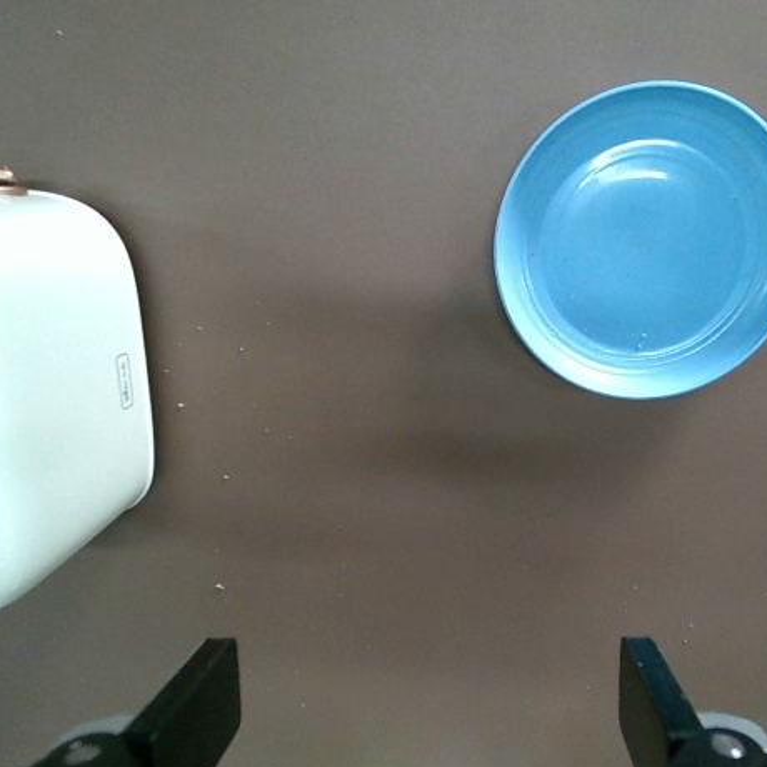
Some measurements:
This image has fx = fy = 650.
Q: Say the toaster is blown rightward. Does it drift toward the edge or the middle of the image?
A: the middle
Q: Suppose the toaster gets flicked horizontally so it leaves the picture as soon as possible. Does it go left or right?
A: left
